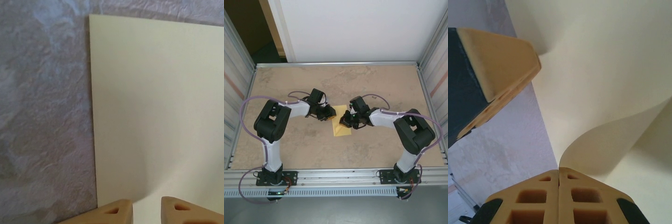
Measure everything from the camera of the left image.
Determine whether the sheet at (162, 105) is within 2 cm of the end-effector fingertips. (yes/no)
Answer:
no
